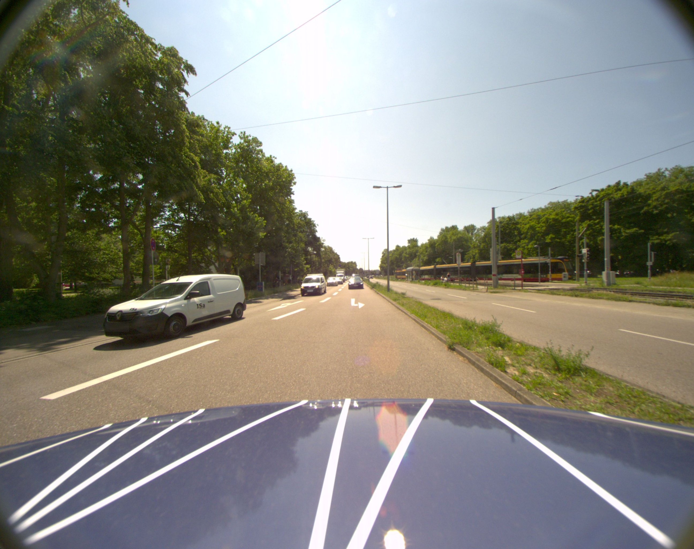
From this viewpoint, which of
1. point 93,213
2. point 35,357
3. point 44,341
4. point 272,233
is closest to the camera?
point 35,357

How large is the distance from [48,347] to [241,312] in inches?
195

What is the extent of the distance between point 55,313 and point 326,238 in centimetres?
7156

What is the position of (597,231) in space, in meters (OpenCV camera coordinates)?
(45.95, -8.44, 44.94)

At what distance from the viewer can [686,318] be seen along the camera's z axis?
8.45m

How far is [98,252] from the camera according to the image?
28.3 metres

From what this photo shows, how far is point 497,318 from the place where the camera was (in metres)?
9.00

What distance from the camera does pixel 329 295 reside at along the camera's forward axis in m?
22.0

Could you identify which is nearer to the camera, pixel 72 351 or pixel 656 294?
pixel 72 351

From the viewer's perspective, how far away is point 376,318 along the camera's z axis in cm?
934

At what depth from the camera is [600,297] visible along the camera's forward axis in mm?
13046

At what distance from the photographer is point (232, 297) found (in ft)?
30.1

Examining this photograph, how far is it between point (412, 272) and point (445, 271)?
1020 cm

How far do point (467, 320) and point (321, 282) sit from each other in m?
15.0

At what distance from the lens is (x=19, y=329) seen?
8.74 m

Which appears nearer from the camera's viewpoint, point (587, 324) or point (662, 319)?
point (587, 324)

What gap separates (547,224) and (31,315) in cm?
6809

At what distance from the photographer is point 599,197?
41523mm

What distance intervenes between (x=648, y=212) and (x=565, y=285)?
90.2ft

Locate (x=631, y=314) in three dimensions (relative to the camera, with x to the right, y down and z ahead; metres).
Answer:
(11.03, 1.46, 9.49)

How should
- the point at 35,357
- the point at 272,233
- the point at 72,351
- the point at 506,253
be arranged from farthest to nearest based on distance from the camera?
the point at 506,253
the point at 272,233
the point at 72,351
the point at 35,357

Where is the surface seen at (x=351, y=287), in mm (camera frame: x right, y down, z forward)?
(413, 1238, 28549)

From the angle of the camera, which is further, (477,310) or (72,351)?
(477,310)
